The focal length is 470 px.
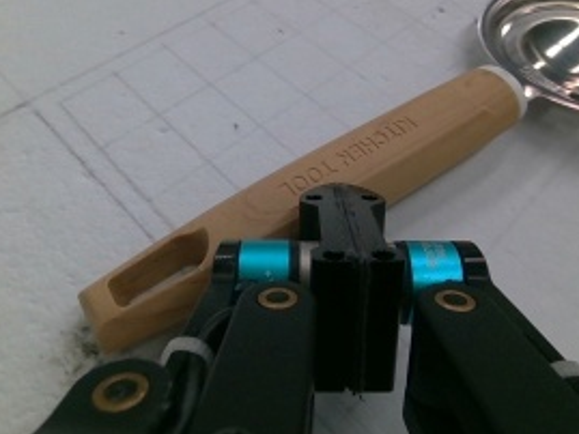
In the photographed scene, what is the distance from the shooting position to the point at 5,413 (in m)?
0.10

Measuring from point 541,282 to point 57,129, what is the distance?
13.9 cm

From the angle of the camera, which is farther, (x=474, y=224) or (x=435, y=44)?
(x=435, y=44)

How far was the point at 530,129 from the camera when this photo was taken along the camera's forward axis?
0.14m

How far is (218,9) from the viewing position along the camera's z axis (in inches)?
6.61

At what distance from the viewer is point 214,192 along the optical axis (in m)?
0.13

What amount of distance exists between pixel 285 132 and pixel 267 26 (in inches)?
1.97

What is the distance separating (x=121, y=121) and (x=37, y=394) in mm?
77

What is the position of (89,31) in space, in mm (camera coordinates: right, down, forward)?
(-69, -64, 158)

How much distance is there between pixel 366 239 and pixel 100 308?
56 millimetres

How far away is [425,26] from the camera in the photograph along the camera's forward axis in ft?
0.56

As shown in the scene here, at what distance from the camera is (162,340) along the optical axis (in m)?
0.10

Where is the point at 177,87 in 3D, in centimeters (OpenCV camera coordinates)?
(-3.5, -4.1, 14.7)

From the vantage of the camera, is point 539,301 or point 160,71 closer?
point 539,301

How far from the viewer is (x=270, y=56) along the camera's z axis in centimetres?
15.6

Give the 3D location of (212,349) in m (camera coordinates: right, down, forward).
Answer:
(-0.011, 0.019, 0.069)

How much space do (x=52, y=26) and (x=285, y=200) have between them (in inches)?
4.62

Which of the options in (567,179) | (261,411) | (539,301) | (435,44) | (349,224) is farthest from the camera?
(435,44)

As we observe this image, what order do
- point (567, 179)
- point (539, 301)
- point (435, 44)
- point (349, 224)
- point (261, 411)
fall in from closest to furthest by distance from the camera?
point (261, 411) → point (349, 224) → point (539, 301) → point (567, 179) → point (435, 44)

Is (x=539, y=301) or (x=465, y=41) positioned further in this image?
(x=465, y=41)

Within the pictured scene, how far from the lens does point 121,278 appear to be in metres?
0.10

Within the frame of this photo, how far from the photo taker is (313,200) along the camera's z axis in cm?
9.1
